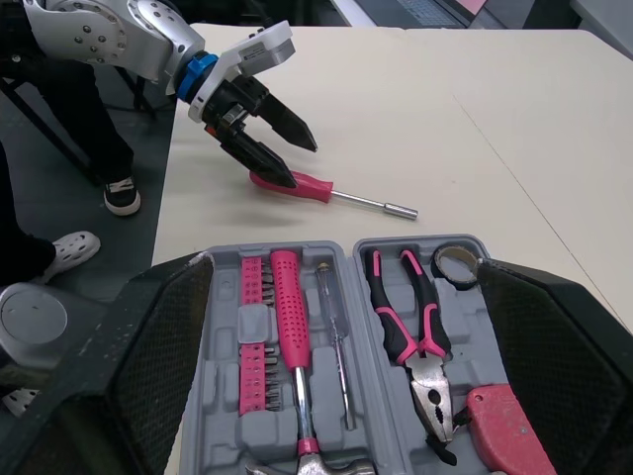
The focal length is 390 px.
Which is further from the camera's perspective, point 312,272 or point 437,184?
point 437,184

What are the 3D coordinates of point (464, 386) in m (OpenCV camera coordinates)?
(0.100, 0.099, 0.264)

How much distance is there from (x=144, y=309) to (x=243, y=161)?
0.975 feet

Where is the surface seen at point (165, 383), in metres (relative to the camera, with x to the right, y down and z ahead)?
(-0.028, 0.026, 0.070)

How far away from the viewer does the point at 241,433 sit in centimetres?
23.3

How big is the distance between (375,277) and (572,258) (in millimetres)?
204

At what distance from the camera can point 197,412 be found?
0.240 metres

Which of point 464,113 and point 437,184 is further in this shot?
point 464,113

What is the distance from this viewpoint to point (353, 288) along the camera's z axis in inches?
12.01

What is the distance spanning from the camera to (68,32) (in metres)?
0.308

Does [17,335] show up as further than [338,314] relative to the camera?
Yes

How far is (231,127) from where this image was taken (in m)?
0.328

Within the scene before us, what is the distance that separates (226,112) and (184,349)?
0.937 feet

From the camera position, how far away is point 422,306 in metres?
0.301

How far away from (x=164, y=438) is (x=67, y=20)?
356 mm

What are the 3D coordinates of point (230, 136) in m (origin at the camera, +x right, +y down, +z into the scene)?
(-0.075, -0.090, 0.331)

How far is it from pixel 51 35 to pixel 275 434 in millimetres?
349

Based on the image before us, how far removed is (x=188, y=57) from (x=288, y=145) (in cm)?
15.0

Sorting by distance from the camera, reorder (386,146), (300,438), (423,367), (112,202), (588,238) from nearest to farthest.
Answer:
(300,438), (423,367), (588,238), (386,146), (112,202)

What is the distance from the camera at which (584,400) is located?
0.063 metres

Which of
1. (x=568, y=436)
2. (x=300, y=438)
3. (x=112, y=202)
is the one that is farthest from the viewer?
(x=112, y=202)

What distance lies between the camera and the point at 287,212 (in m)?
0.382

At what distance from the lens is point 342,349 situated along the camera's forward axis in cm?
27.5
